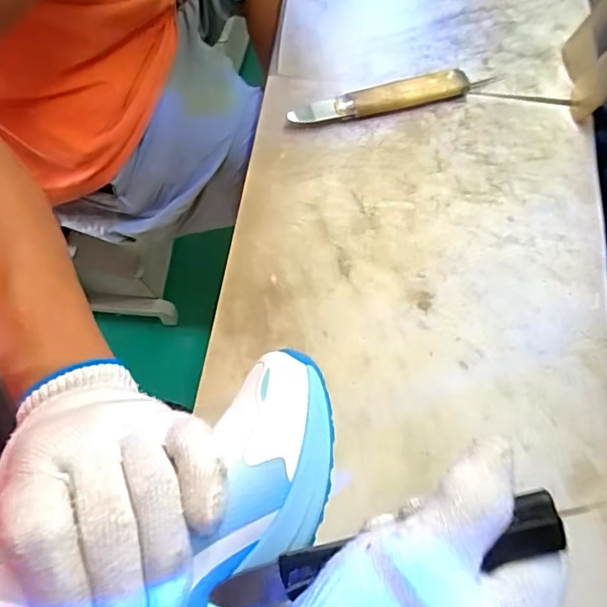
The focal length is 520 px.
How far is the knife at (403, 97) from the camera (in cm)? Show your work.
Edges: (292, 124), (491, 78)
Real size across the line of sight ~ 18.1 cm
Size in the image = sqrt((491 - 292)**2 + (124 - 78)**2) = 204 px
Distance = focal length * real size / size in the image = 520 * 18.1 / 204 = 46.1 cm
